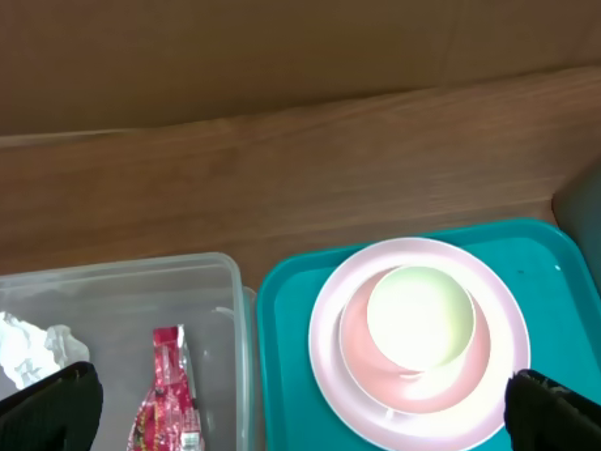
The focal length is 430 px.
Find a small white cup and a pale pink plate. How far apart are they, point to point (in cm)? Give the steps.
Small white cup: at (420, 314), depth ≈ 30.1 cm
Pale pink plate: at (485, 382), depth ≈ 34.9 cm
Difference in the image plane ≈ 9.4 cm
Depth difference = 34.9 - 30.1 = 4.8 cm
Straight-line distance = √(difference in the image plane² + depth difference²) = √(9.4² + 4.8²) = 10.6 cm
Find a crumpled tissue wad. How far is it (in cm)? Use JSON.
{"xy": [30, 347], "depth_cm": 36.6}
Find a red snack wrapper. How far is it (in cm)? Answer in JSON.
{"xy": [167, 399], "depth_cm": 36.6}
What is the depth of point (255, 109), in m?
0.52
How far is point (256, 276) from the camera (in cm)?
43.2
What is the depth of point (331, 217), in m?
0.45
